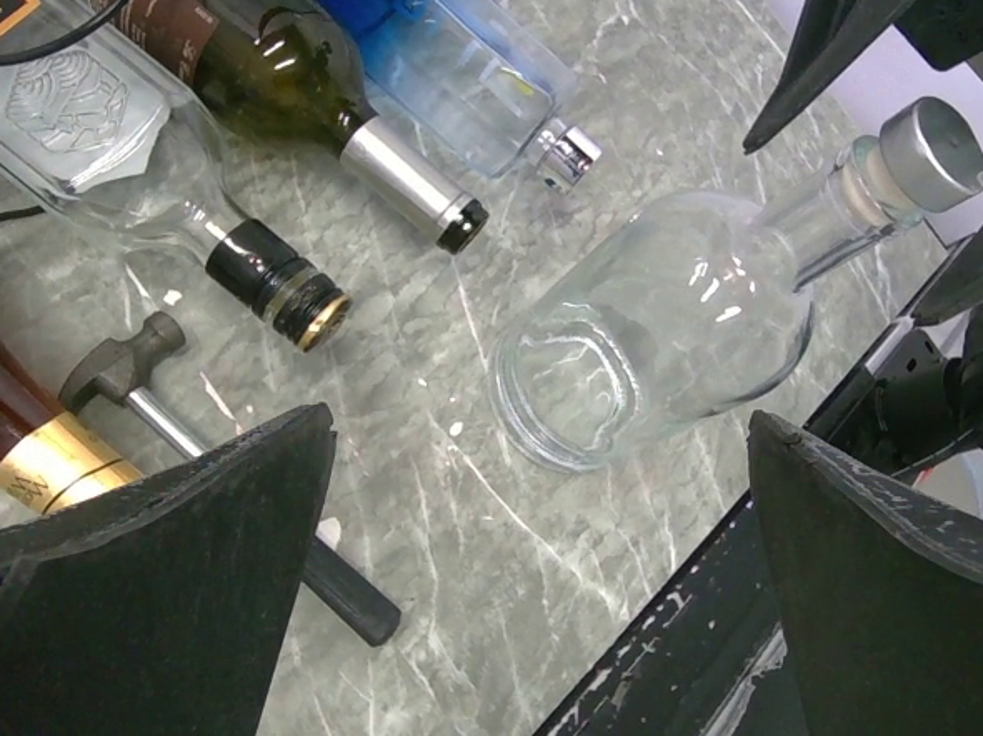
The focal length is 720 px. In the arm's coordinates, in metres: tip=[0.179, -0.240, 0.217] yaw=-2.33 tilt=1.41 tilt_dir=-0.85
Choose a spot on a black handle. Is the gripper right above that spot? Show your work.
Black handle: pixel (342, 586)
Going straight down, the gripper lands at: (318, 576)
Gap right in the image ≈ 0.009 m
Gap up in the image ≈ -0.005 m
Image right, in the arm's axes = (cos(yaw), sin(yaw)) = (cos(-2.33), sin(-2.33)) = (-0.688, -0.725)
Image up, in the arm's axes = (-sin(yaw), cos(yaw)) = (0.725, -0.688)
Move = gap right × image right + gap up × image up = 0.009 × (-0.688, -0.725) + (-0.005) × (0.725, -0.688) = (-0.010, -0.003) m
New position = tip + move = (0.179, -0.240) + (-0.010, -0.003) = (0.169, -0.243) m
Length of the move = √((-0.010)² + (-0.003)²) = 0.010 m
Lined up (within 0.02 m)? 0.010 < 0.02, so yes
